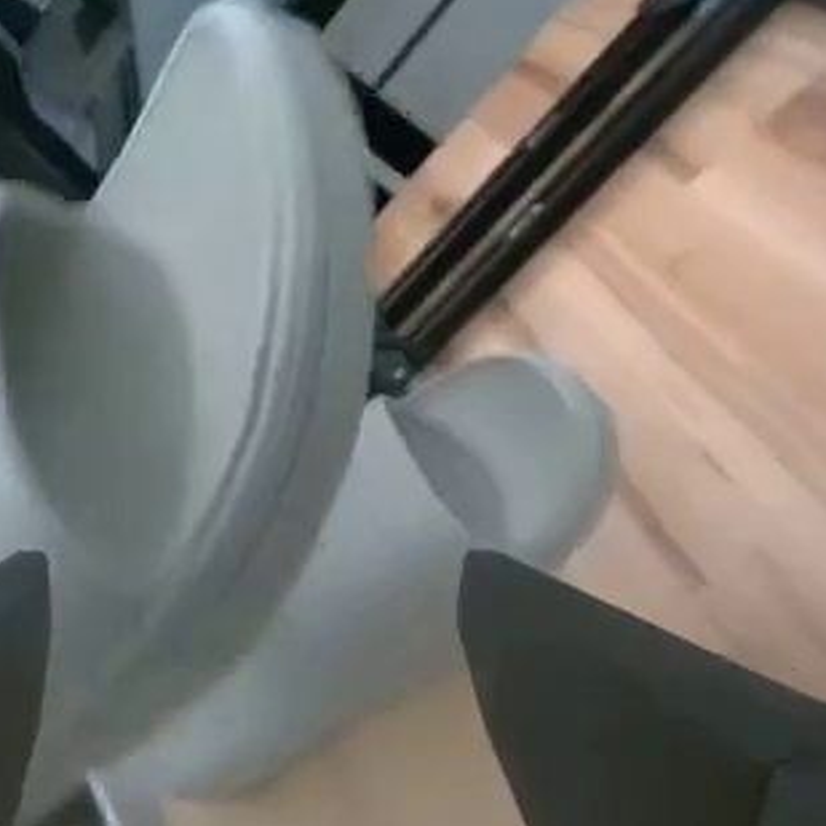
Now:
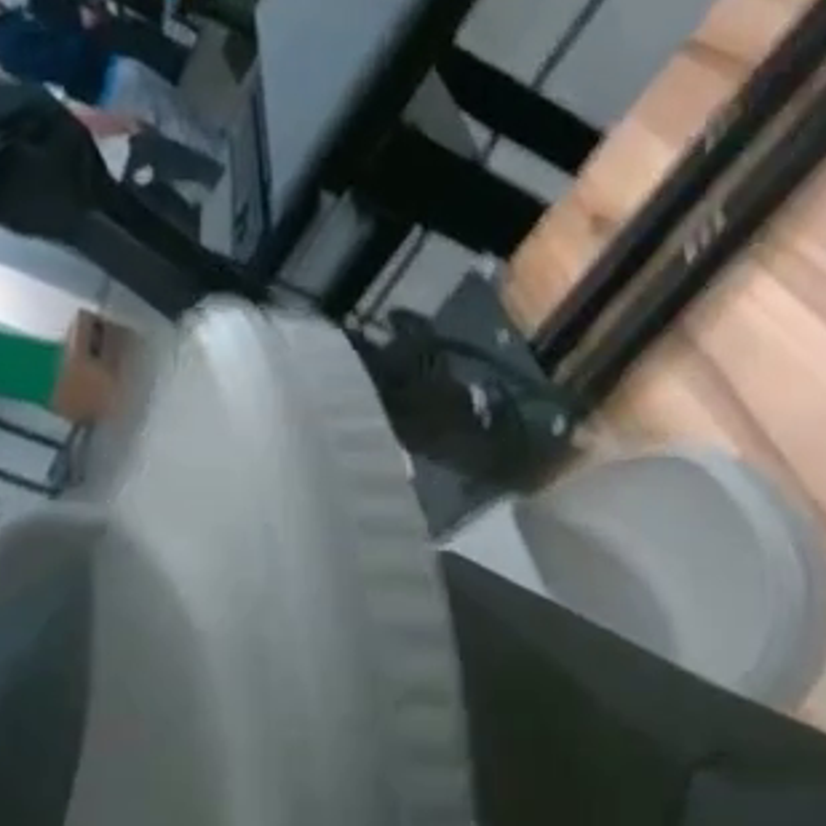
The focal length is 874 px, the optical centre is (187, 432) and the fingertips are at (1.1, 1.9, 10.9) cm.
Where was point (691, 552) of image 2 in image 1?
[520, 432]
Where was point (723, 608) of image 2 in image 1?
[541, 472]
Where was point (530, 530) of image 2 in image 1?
[400, 423]
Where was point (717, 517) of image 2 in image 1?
[542, 403]
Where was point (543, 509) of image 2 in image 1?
[407, 409]
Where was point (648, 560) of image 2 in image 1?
[487, 443]
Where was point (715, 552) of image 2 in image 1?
[538, 430]
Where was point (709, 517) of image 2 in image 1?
[536, 404]
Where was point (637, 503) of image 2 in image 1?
[483, 397]
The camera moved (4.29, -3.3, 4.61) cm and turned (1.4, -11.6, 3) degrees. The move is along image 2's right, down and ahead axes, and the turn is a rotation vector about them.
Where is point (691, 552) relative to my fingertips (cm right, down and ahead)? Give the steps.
Match in image 1: (520, 432)
Lens distortion: small
Without the rotation = (520, 432) rotated by (-1.4, 11.6, -3) degrees = (743, 430)
Parallax in y = 430 - 552 = -122 px
Pixels from centre = 430 - 432 = -2 px
Depth = (focal length · move down - pixels from centre · move ahead) / parallax = (874 · (-3.3) - (-2) · 4.61) / (-122) = (-2884.2 - (-9.22)) / (-122) = -2874.98 / (-122) = 23.6 cm
Right of the camera ≈ 13.8 cm
Down from the camera ≈ 3.2 cm
Offset = (right, down, depth) - fingertips = (13.8, 3.2, 23.6) - (1.1, 1.9, 10.9) = (12.7, 1.3, 12.7) cm
Is that point where the fingertips would close? no
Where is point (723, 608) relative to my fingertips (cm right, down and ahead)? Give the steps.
Match in image 1: (541, 472)
Lens distortion: small
Without the rotation = (541, 472) rotated by (-1.4, 11.6, -3) degrees = (772, 474)
Parallax in y = 474 - 608 = -134 px
Pixels from centre = 474 - 432 = 42 px
Depth = (focal length · move down - pixels from centre · move ahead) / parallax = (874 · (-3.3) - 42 · 4.61) / (-134) = (-2884.2 - 193.62) / (-134) = -3077.82 / (-134) = 23.0 cm
Right of the camera ≈ 14.3 cm
Down from the camera ≈ 4.7 cm
Offset = (right, down, depth) - fingertips = (14.3, 4.7, 23.0) - (1.1, 1.9, 10.9) = (13.2, 2.8, 12.1) cm
Is that point where the fingertips would close? no
